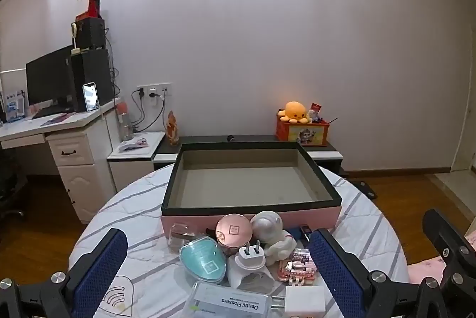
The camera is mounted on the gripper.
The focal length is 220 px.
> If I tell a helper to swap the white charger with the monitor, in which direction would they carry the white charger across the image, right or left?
Left.
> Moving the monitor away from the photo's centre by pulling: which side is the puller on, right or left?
Left.
